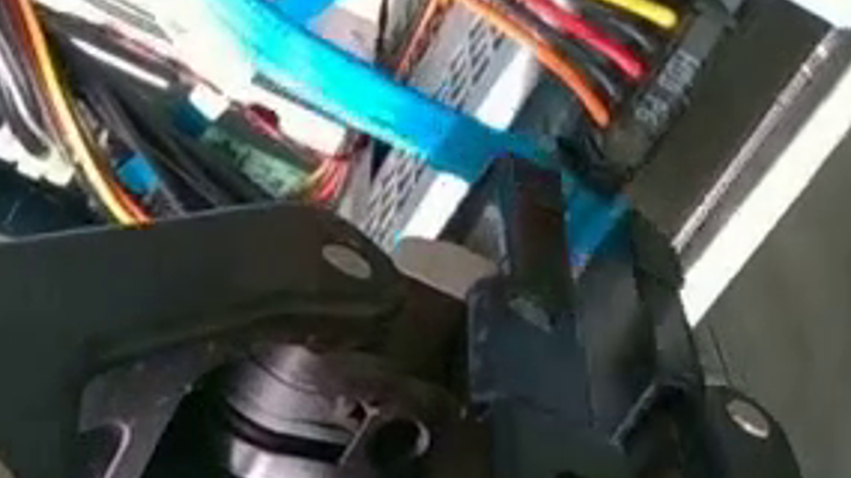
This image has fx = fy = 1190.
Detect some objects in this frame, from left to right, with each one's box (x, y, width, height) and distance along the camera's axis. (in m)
black cable bundle: [54, 36, 215, 179], 0.255 m
green circuit board: [197, 120, 111, 80], 0.272 m

